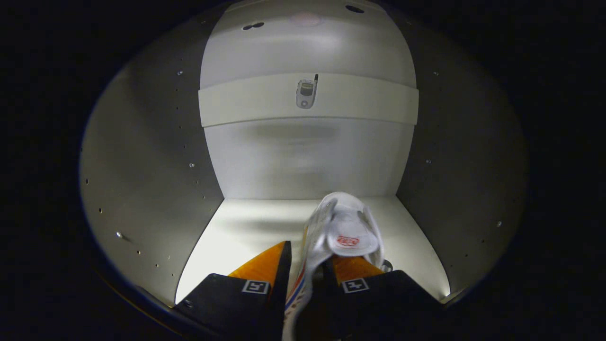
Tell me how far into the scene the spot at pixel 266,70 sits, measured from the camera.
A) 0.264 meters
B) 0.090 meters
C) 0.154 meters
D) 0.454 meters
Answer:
C)
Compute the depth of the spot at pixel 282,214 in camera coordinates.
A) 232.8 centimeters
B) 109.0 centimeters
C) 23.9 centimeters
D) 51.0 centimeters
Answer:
C)
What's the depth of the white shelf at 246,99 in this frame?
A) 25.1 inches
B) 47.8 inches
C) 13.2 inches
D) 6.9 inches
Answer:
D)
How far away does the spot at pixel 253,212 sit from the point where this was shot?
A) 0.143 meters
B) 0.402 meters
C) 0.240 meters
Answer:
C)
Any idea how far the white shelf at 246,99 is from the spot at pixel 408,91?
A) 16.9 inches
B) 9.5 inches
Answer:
B)
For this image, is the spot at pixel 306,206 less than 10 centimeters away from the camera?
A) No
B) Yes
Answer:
A)
